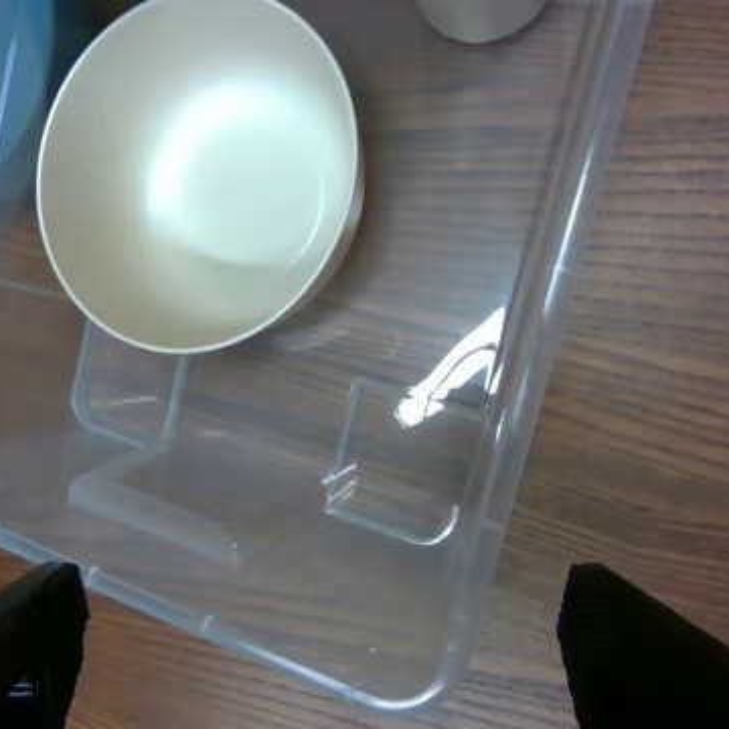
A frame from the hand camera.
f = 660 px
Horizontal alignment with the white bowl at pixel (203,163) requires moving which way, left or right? Left
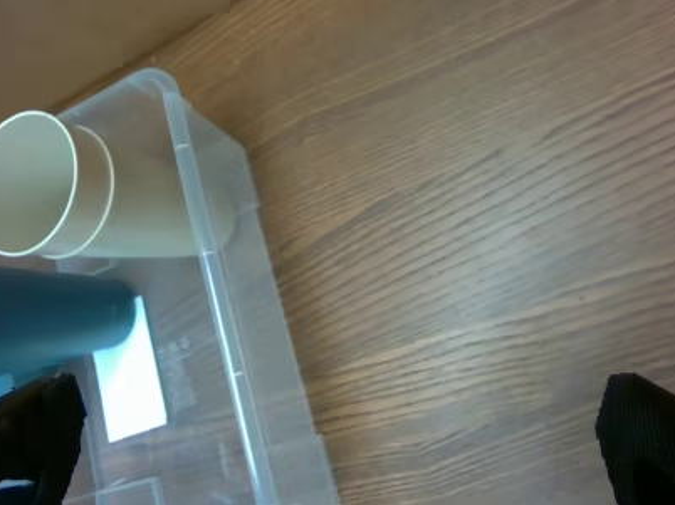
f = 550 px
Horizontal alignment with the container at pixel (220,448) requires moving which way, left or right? Left
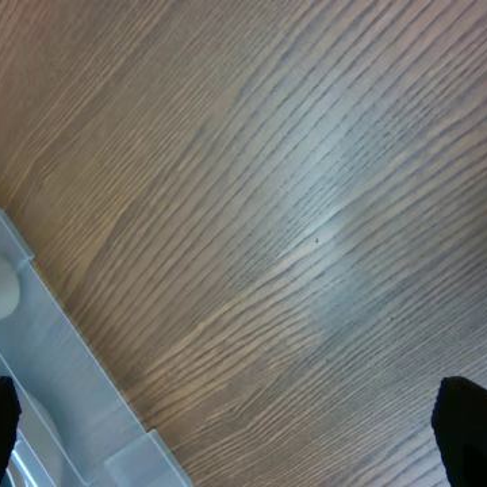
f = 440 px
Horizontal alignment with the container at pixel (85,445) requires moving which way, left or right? Left
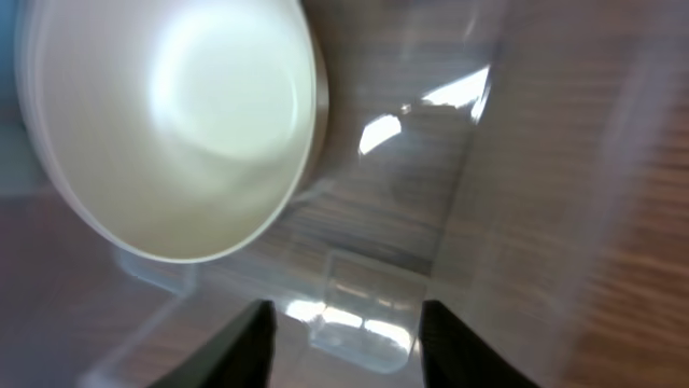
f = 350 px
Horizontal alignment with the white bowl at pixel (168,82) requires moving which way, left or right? Left
